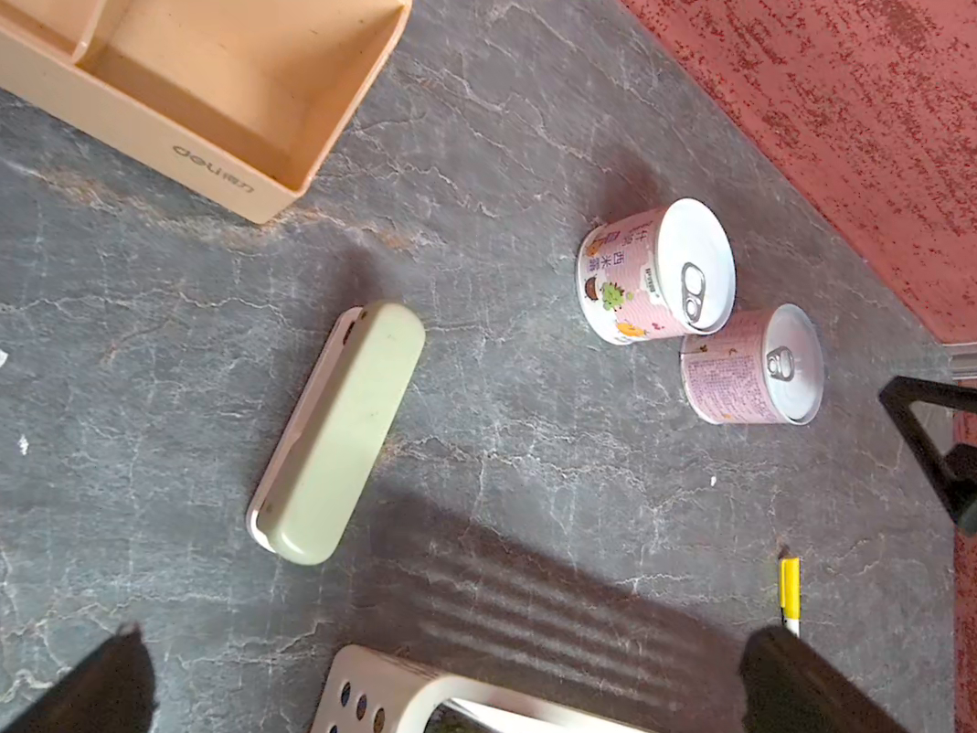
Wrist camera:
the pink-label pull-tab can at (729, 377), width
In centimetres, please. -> 9.6 cm wide.
